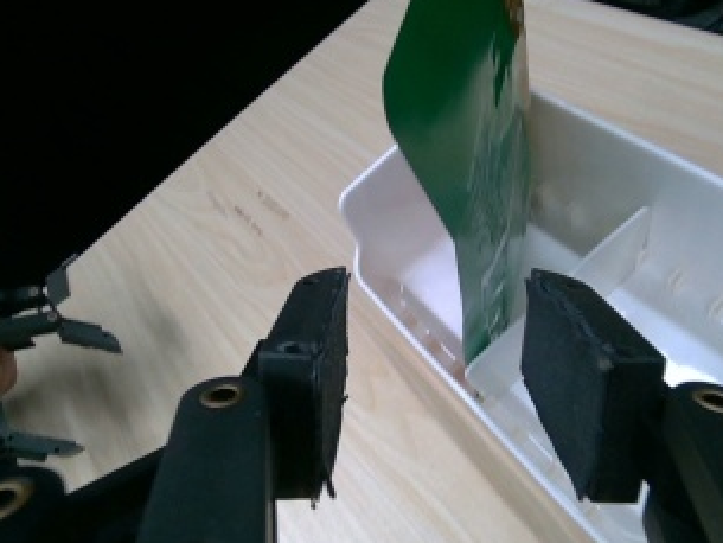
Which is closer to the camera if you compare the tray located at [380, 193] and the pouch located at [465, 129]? the pouch
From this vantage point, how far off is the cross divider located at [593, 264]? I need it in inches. 10.1 in
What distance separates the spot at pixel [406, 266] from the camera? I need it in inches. 13.9 in
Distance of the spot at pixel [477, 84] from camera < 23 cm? yes
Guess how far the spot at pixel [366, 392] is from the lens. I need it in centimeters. 33.1 cm
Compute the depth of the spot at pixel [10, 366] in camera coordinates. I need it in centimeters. 39.5 cm
